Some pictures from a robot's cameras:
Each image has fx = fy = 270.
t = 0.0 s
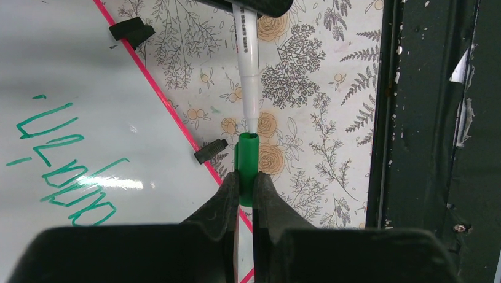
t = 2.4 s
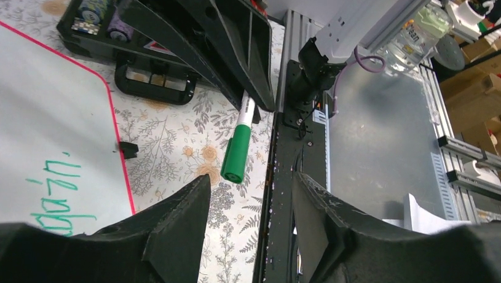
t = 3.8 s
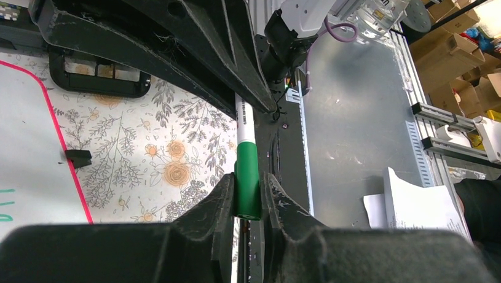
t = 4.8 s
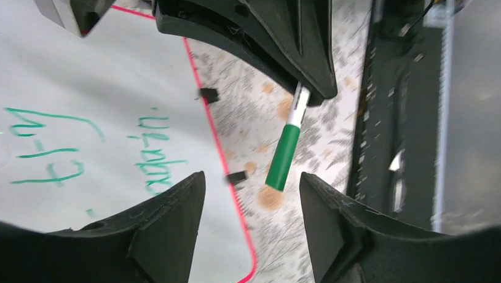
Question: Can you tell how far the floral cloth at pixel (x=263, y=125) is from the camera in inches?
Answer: 17.4

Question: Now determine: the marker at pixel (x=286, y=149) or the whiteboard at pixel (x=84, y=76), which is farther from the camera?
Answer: whiteboard

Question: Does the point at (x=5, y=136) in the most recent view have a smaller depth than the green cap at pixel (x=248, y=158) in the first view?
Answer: No.

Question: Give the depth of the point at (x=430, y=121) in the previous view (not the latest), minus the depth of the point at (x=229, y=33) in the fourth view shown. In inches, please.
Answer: 23.4

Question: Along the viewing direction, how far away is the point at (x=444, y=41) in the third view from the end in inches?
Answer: 57.8

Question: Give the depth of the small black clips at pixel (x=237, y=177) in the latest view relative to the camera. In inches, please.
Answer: 15.5

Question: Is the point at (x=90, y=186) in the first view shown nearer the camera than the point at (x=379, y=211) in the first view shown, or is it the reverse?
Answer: point at (x=90, y=186) in the first view shown

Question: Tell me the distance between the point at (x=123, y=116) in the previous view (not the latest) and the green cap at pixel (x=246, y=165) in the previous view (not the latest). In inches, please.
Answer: 14.2

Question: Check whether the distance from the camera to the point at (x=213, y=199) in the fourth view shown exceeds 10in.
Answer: Yes.

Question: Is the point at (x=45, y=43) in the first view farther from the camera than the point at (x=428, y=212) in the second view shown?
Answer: No.

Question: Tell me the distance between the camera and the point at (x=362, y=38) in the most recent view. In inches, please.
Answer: 18.2

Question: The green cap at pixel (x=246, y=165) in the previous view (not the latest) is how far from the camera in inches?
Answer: 5.2

